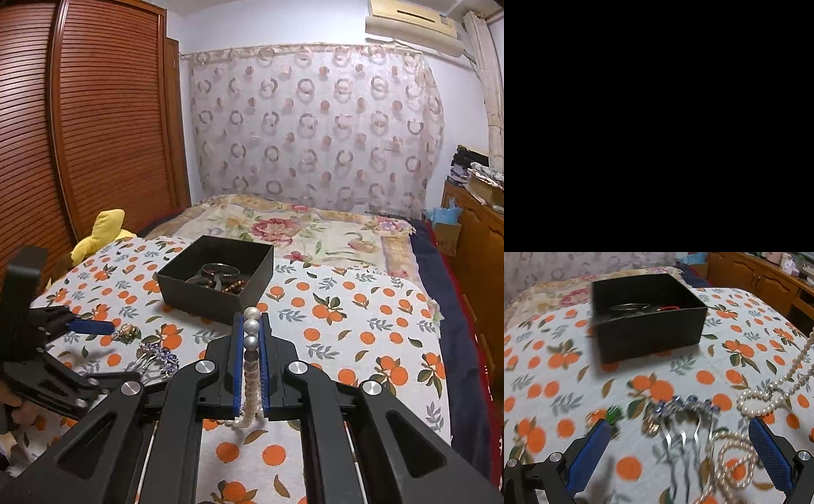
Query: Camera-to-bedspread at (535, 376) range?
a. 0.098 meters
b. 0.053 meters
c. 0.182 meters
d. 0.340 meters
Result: c.
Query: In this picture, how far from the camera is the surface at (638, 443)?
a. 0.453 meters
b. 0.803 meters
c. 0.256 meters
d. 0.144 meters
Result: d.
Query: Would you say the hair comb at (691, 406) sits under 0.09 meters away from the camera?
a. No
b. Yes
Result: a.
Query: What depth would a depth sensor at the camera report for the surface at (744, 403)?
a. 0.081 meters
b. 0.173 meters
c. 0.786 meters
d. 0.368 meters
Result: b.
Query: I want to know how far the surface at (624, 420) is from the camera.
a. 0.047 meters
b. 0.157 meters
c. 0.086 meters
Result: b.
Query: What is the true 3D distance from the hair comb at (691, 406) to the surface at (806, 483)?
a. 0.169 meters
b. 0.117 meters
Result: b.
